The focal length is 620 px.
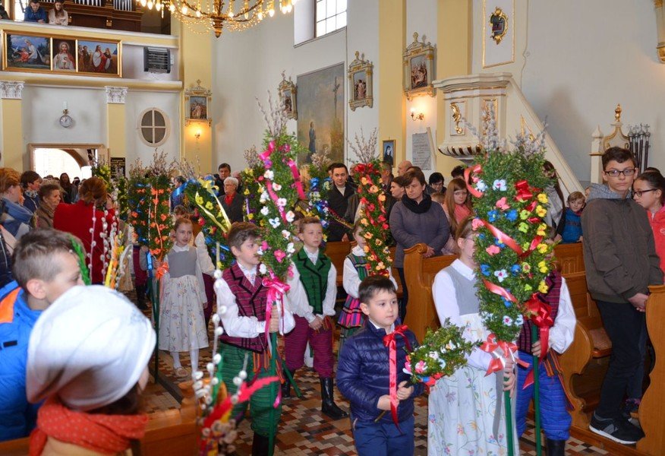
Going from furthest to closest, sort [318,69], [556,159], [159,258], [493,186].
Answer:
1. [318,69]
2. [556,159]
3. [159,258]
4. [493,186]

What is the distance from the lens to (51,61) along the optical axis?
17.8m

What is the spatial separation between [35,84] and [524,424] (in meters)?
18.1

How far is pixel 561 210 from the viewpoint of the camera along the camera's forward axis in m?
6.76

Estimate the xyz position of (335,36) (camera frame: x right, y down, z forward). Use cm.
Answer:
(9, -478, 1555)

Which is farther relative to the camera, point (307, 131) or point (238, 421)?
point (307, 131)

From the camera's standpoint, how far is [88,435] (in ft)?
4.88

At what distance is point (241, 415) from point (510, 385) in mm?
1513

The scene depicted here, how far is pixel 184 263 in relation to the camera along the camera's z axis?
6105 mm

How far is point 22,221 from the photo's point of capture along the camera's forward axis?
4891 mm

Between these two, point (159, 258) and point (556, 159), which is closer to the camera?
point (159, 258)

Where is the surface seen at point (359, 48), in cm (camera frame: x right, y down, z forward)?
(63, -423, 1463)

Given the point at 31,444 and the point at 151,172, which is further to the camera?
the point at 151,172

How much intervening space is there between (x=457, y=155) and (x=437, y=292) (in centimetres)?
707

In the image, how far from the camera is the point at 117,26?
65.1 feet

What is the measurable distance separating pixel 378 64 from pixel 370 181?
9077 mm

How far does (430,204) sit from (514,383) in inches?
141

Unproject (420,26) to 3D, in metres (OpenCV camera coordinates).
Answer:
(1.80, -4.14, 12.76)

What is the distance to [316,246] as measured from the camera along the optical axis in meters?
4.98

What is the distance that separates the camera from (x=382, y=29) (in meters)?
13.7

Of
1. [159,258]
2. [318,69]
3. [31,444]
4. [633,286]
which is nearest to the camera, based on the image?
[31,444]

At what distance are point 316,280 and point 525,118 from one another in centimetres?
576

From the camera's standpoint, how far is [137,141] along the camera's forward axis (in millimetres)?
19312
